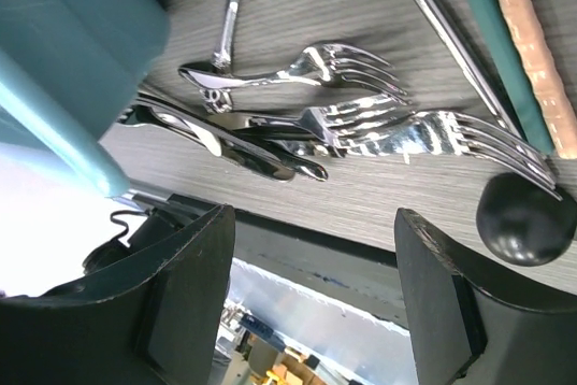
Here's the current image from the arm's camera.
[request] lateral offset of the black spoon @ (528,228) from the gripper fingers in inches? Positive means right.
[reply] 3.2
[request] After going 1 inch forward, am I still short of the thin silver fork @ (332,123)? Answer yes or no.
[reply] Yes.
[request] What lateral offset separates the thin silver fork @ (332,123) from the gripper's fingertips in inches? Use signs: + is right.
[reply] 0.3
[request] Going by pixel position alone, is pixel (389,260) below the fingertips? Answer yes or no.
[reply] Yes.
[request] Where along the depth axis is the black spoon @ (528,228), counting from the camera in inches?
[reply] 6.2
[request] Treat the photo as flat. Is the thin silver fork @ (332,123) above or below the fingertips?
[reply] Above.
